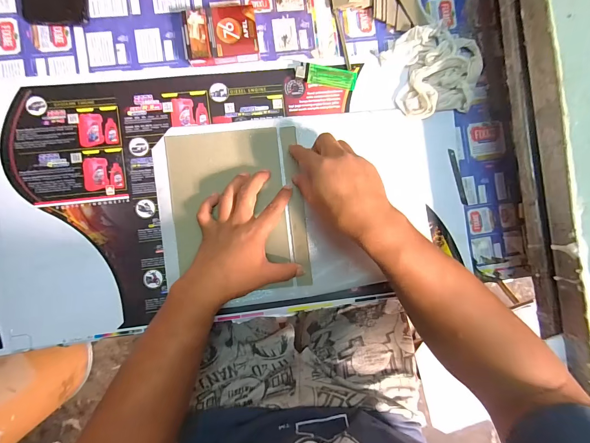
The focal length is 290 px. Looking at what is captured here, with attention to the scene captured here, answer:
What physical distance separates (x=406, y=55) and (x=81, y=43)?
0.425 metres

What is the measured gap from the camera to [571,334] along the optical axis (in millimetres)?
313

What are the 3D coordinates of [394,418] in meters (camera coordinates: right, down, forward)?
(0.133, 0.264, 0.387)

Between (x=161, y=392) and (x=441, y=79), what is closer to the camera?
(x=161, y=392)

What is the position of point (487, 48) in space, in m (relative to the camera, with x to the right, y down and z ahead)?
(0.281, -0.253, 0.422)

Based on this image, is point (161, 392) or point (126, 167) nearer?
point (161, 392)

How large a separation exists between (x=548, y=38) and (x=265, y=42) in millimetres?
317

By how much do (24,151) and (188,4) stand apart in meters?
0.277

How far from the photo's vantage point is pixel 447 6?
40.4 centimetres

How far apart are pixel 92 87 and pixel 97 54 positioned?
0.144 feet

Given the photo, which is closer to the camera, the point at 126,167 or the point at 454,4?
the point at 126,167

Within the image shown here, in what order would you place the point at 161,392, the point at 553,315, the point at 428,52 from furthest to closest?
the point at 428,52, the point at 553,315, the point at 161,392

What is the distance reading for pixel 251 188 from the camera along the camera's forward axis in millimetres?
346

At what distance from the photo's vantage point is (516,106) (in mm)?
346

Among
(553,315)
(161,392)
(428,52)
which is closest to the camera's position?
(161,392)

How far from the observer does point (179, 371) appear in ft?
0.905

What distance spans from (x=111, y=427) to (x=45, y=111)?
14.48 inches

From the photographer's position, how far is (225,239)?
32.8 centimetres

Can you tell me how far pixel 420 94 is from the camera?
1.268ft

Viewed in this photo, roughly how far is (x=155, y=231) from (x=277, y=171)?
0.579 feet

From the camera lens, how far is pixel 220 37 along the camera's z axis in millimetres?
359

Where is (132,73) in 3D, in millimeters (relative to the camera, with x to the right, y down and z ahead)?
(-210, -190, 372)

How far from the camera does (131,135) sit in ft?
1.215
